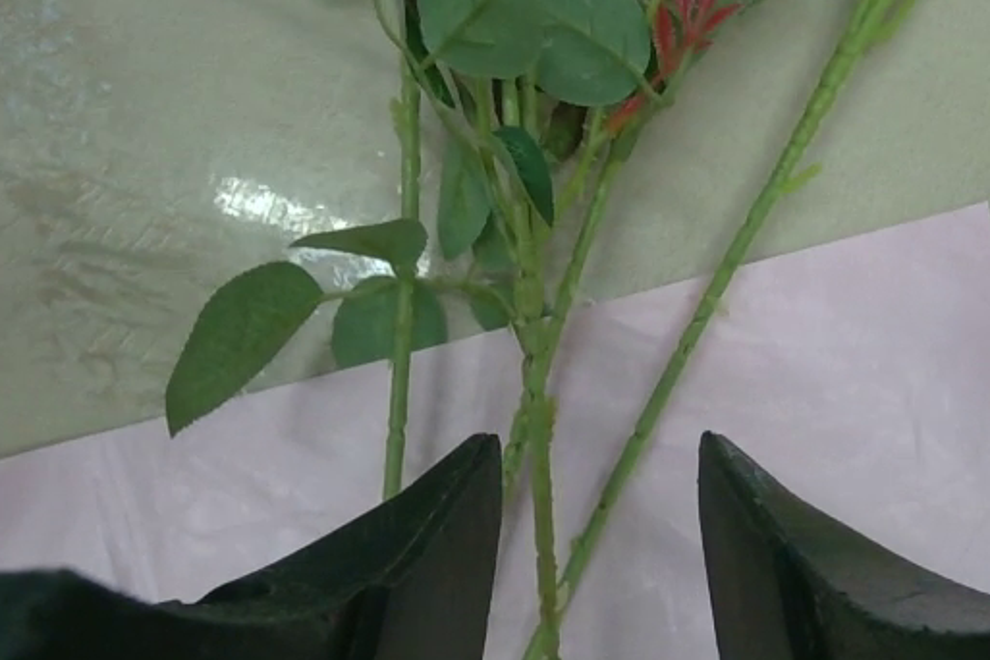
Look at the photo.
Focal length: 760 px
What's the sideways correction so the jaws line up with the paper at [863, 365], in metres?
In the left-right direction, the paper at [863, 365] is displaced from the claw by 0.079 metres right.
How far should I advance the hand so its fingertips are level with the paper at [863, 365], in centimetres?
Only counting the approach direction, the paper at [863, 365] is forward of the fingertip plane by 6.3 centimetres.
